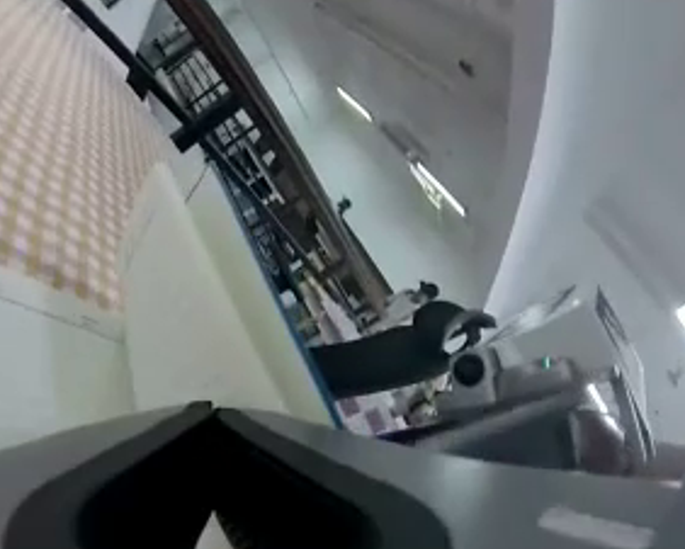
1. Depth of the spot at column 550, row 268 from the viewer? Report lengths in millimetres.
~5790 millimetres
2. Estimate the distance from the camera to the spot at column 10, row 219. Report lengths in millimetres.
~165 millimetres
3. Estimate the camera's range to the spot at column 23, row 377. Report lengths in millimetres.
~132 millimetres
4. At what distance from the camera does the spot at column 98, row 314 appear? Report lengths in millimetres.
~211 millimetres
5. I'd like the distance from the camera to the spot at column 453, row 1. Report lengths in millimetres.
~3893 millimetres
6. Can you tell how much farther the camera is from the spot at column 355, row 426 than from the spot at column 477, row 370? Report lengths in millimetres.
~1148 millimetres
7. What's the distance between the spot at column 477, row 370 and the spot at column 550, row 268? Report lengths in millimetres.
~6410 millimetres
